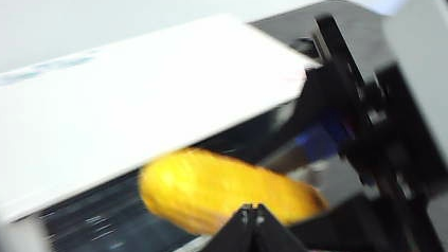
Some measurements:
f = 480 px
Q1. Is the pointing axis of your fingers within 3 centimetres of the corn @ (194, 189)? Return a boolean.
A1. false

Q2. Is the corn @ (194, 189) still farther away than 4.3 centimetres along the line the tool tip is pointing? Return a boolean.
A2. true

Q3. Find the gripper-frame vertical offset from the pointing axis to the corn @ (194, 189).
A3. down 3.8 centimetres

